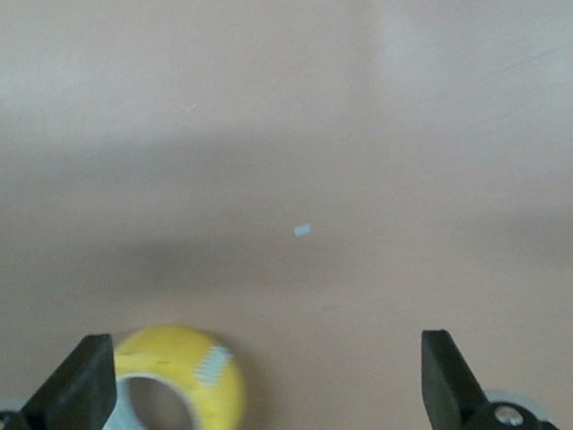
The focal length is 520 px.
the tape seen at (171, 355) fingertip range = 22.4 centimeters
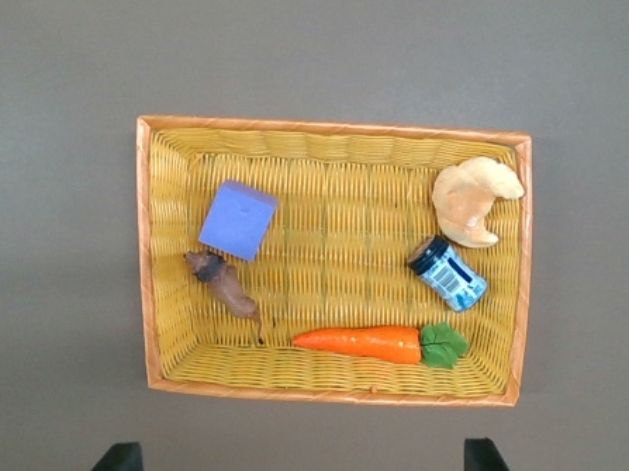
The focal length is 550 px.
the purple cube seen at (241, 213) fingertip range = 40.1 centimeters
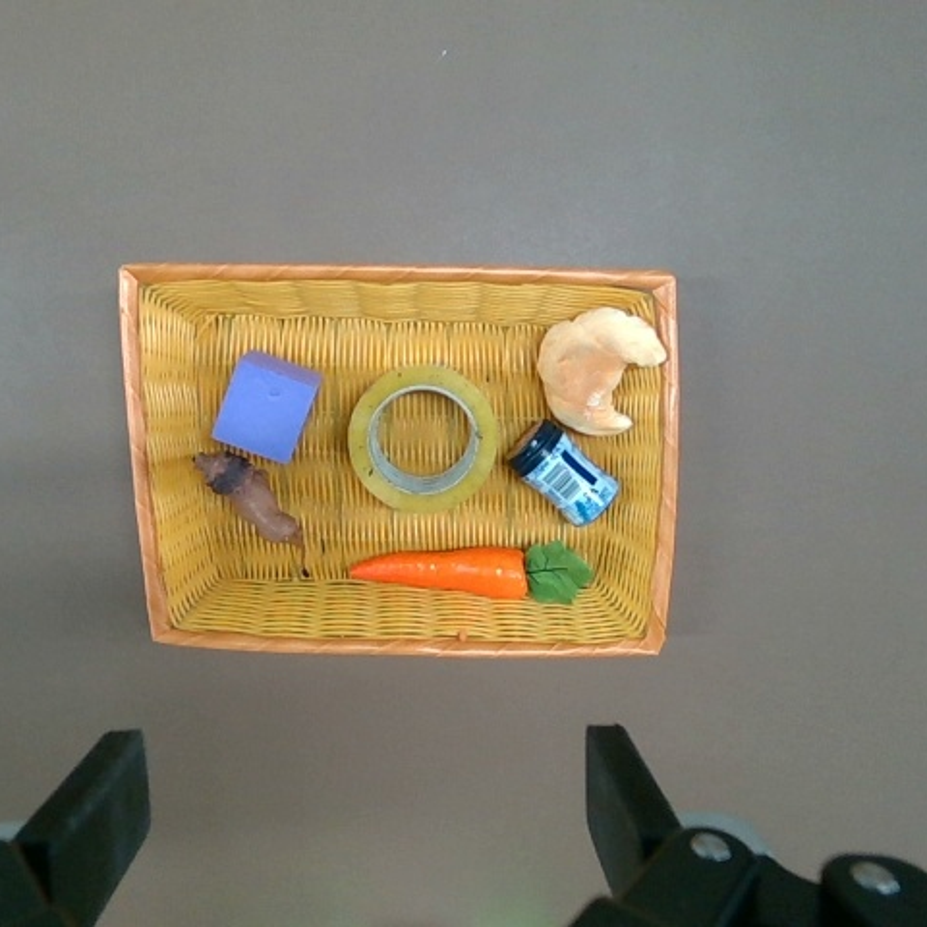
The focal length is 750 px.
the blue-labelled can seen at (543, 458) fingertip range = 41.1 centimeters
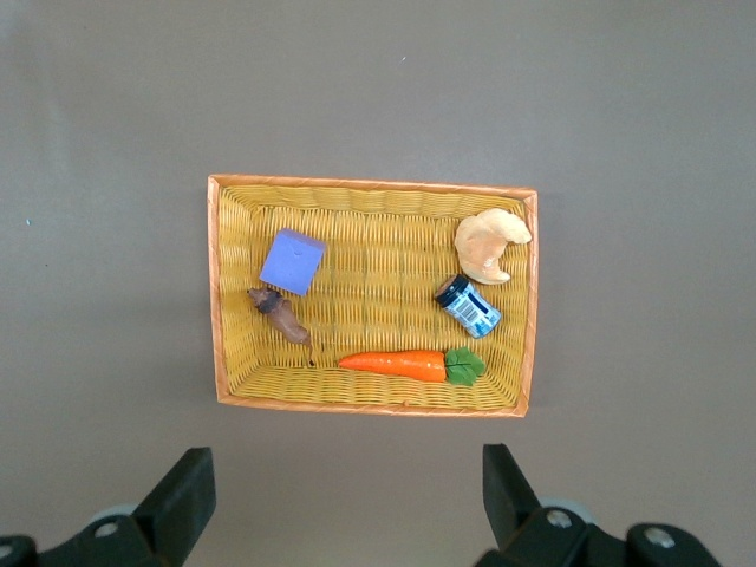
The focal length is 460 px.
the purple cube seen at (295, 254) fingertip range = 40.3 centimeters
